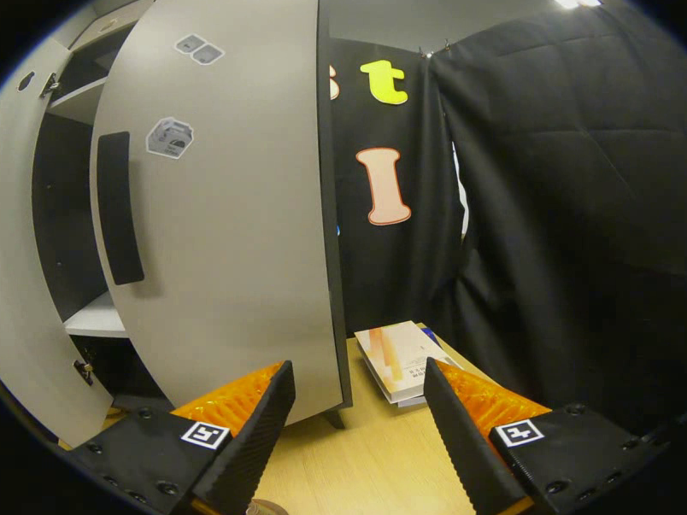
In camera coordinates, the surface at x=188, y=233 has a depth of 244 mm.
In the comparison between the surface at x=531, y=118 and the surface at x=478, y=171, the closer to the camera is the surface at x=531, y=118.
Out of the surface at x=446, y=180 and the surface at x=256, y=340, closest to the camera is the surface at x=256, y=340.
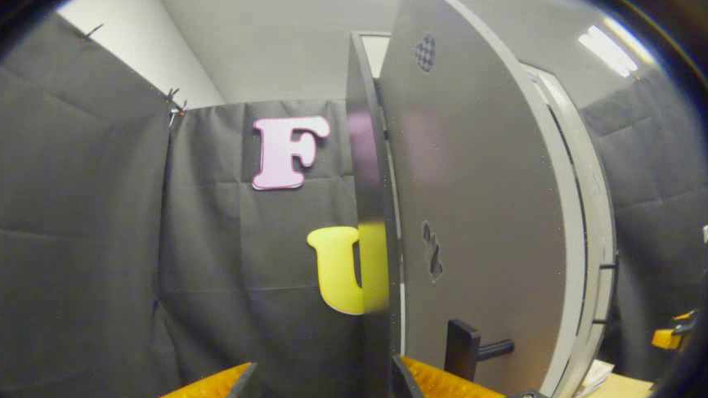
In camera coordinates, the surface at x=220, y=152 has a depth of 836 mm.
In the comparison between the surface at x=326, y=197 and the surface at x=132, y=284, the closer to the camera is the surface at x=132, y=284.
